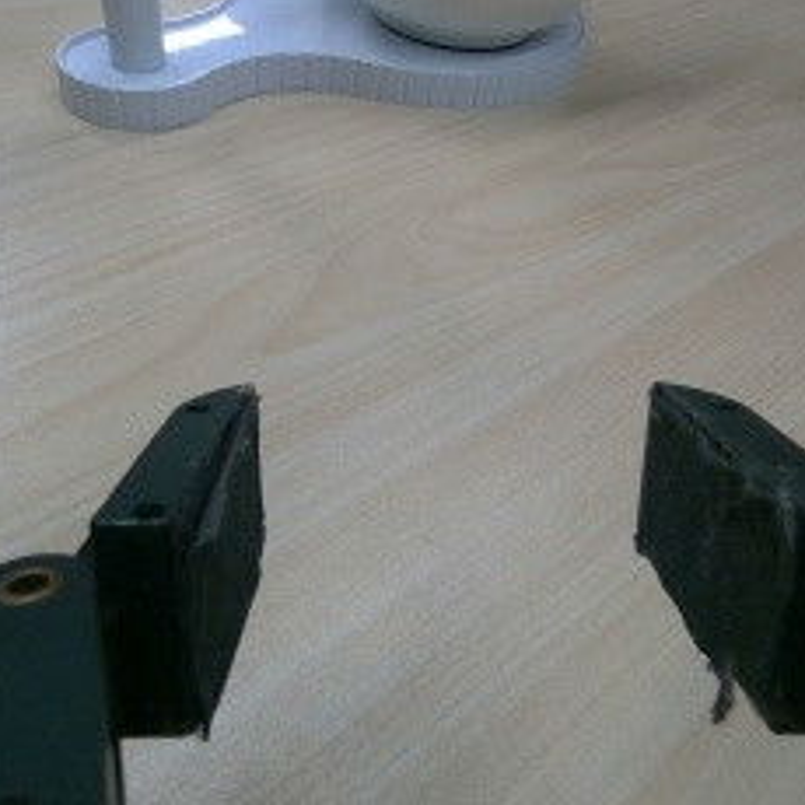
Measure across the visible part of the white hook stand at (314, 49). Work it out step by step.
True size ≈ 21.7 cm
Endpoints: (57, 49), (579, 49)
Apparent size = 579 − 57 = 522 px
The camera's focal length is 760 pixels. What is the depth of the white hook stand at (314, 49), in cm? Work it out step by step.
Distance = focal length × true size / apparent size = 760 × 21.7 / 522 = 31.6 cm
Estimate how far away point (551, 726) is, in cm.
14.5
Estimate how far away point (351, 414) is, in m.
0.19
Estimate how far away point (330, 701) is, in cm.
14.3
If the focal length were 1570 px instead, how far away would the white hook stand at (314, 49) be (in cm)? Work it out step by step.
Distance = focal length × true size / apparent size = 1570 × 21.7 / 522 = 65.3 cm
